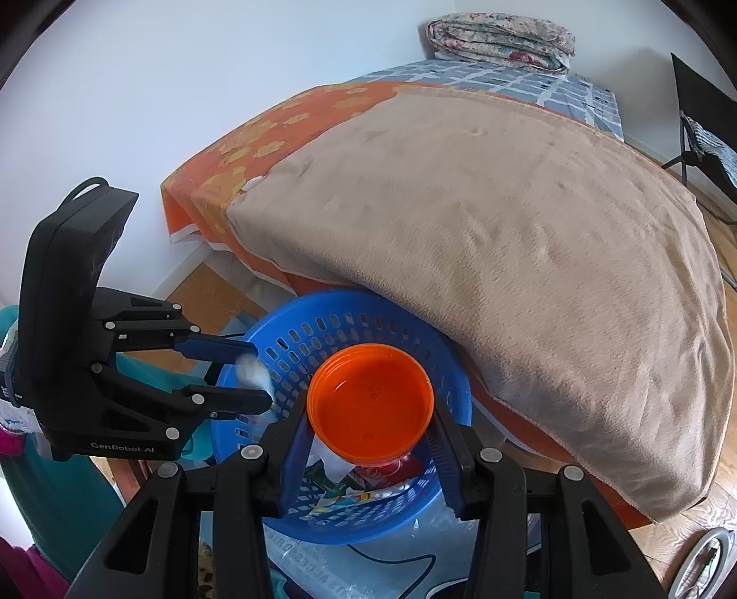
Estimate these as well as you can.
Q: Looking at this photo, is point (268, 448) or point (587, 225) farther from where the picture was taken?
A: From the camera's viewpoint, the farther of point (268, 448) and point (587, 225) is point (587, 225).
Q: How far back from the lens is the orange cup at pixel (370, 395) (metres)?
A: The orange cup at pixel (370, 395) sits 0.111 metres from the camera.
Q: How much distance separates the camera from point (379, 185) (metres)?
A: The depth of point (379, 185) is 0.313 metres.
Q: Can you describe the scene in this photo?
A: A black gripper holds a round orange container over a blue plastic basket with some litter inside, while a second black gripper at the left holds something white. Behind them is a bed with a beige cover over an orange patterned one, and a folded floral quilt lies at its far end. The walls are white and the floor looks like wood.
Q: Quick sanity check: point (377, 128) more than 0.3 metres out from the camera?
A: Yes.
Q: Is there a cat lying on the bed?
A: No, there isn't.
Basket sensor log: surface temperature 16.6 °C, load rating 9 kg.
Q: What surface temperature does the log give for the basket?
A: The log gives a surface temperature of 16.6 °C.
